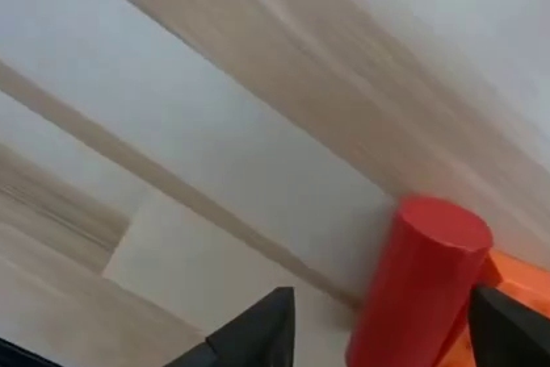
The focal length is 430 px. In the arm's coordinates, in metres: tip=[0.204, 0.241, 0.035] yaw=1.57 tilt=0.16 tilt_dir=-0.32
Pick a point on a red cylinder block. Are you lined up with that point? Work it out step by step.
Red cylinder block: at (439, 244)
Going straight down, the gripper lands at: (375, 249)
Error right in the picture ≈ 0.017 m
Error up in the picture ≈ 0.011 m
Picture right, in the arm's axes = (cos(yaw), sin(yaw)) = (cos(1.57), sin(1.57)) = (0.001, 1.000)
Picture up, in the arm's axes = (-sin(yaw), cos(yaw)) = (-1.000, 0.001)
Move = error right · picture right + error up · picture up = 0.017 · (0.001, 1.000) + 0.011 · (-1.000, 0.001) = (-0.011, 0.017) m
New position = tip + move = (0.204, 0.241) + (-0.011, 0.017) = (0.193, 0.258) m
Length of the move = √((-0.011)² + 0.017²) = 0.02025 m
Lined up (within 0.02 m)? 0.02025 ≥ 0.02, so no
